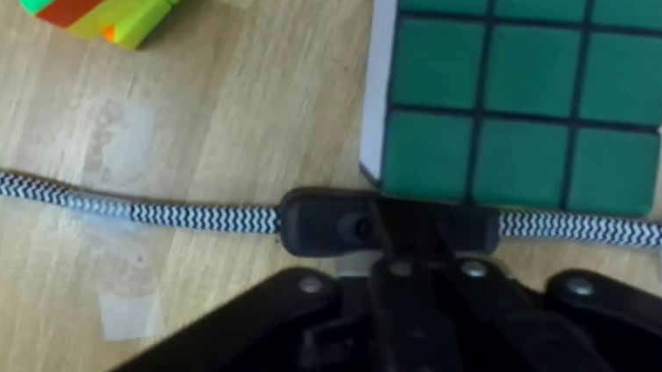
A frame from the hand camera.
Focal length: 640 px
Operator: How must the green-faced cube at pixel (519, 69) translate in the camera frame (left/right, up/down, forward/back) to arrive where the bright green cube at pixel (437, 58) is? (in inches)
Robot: 0.6 inches left, 0.1 inches up and 0.0 inches forward
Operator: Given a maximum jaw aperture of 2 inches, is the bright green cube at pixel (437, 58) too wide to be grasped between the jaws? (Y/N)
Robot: N
